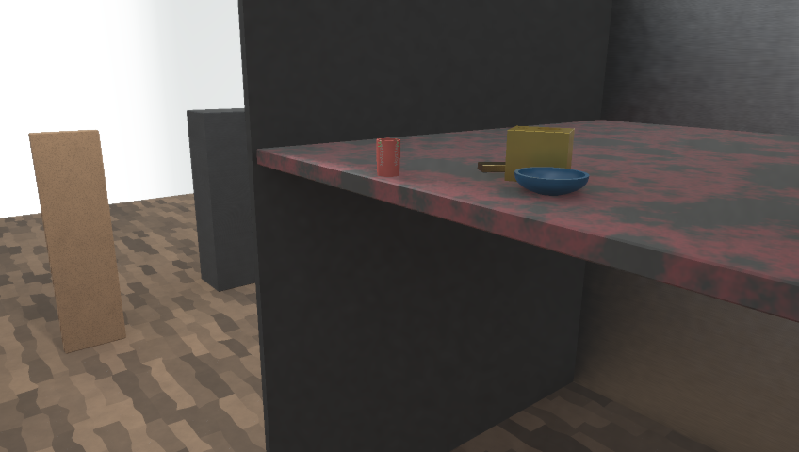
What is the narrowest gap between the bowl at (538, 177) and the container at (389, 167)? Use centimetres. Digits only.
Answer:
17.4
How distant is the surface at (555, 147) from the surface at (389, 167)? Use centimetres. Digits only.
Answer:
22.9
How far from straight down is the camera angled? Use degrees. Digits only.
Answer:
75
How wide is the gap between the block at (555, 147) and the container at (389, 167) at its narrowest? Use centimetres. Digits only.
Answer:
14.9
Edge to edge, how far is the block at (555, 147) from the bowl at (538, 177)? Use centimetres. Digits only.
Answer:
1.3
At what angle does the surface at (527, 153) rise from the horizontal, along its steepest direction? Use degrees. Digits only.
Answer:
90
